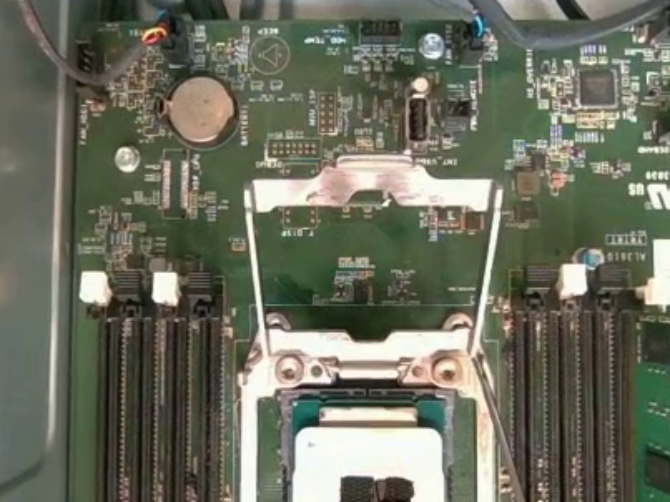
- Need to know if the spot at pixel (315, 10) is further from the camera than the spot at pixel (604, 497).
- yes
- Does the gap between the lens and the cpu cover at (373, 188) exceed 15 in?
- no
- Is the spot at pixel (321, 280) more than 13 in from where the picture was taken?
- no
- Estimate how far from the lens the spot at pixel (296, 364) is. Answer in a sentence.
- The spot at pixel (296, 364) appears at a camera distance of 7.6 in.
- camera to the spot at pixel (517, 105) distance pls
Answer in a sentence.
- The z-distance from the camera to the spot at pixel (517, 105) is 8.0 in.
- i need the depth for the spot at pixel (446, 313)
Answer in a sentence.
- The range from the camera to the spot at pixel (446, 313) is 7.9 in.
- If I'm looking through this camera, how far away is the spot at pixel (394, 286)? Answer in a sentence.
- The camera sees the spot at pixel (394, 286) at a depth of 7.9 in.
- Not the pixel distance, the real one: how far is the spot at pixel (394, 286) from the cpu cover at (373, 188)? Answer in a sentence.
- The Euclidean distance from the spot at pixel (394, 286) to the cpu cover at (373, 188) measures 1.2 in.
